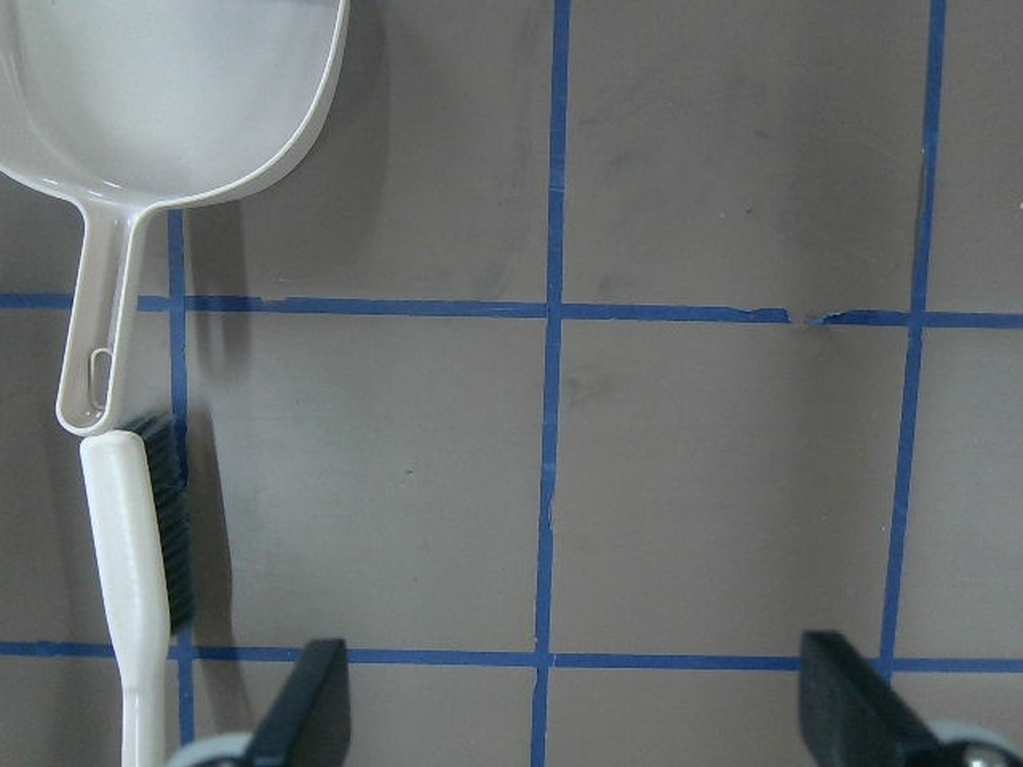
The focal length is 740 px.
From the lens, the dustpan handle at column 90, row 395 is about 42.7 cm away.
Width-wise, the dustpan handle at column 90, row 395 comes in at 3.3 cm.
In the real world, the longest dimension of the dustpan handle at column 90, row 395 is about 13.3 cm.
